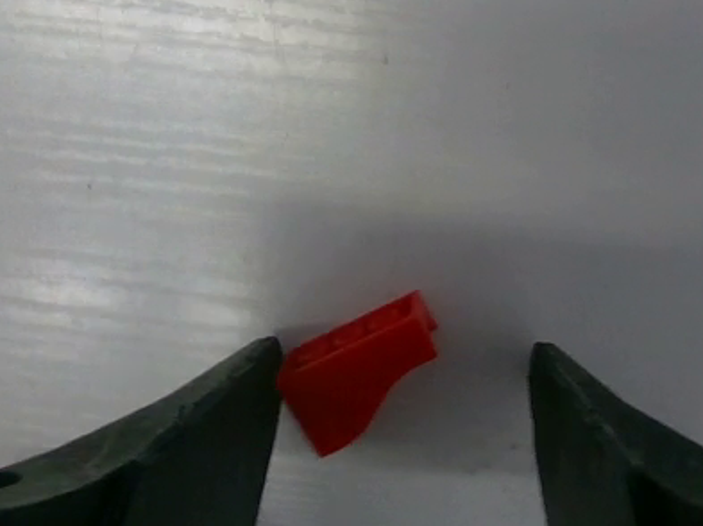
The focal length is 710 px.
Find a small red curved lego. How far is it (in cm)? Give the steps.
Location: (337, 378)
Endpoints: (294, 413), (435, 328)
Apparent size = √((435 − 294)² + (413 − 328)²) = 165 px
Physical size ≈ 3.2 cm
Depth = focal length × physical size / apparent size = 710 × 3.2 / 165 = 13.8 cm
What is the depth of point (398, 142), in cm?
13.5
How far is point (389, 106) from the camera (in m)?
0.133
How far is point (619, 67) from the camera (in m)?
0.131
